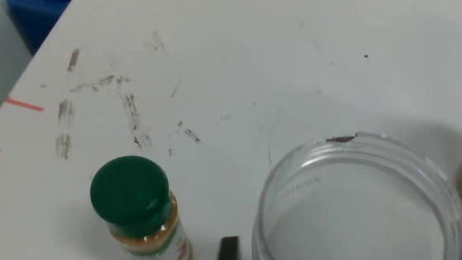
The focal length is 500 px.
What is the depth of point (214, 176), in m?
0.356
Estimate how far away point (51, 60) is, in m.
0.404
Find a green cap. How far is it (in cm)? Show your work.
Position in the image: (129, 190)
Opposite edges: (105, 164), (161, 226)
Span in the image = sqrt((161 - 105)**2 + (226 - 164)**2) = 84 px
Actual span ~ 4.0 cm
Distance from the camera = focal length * actual span / span in the image = 500 * 4.0 / 84 = 23.8 cm
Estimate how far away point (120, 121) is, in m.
0.377
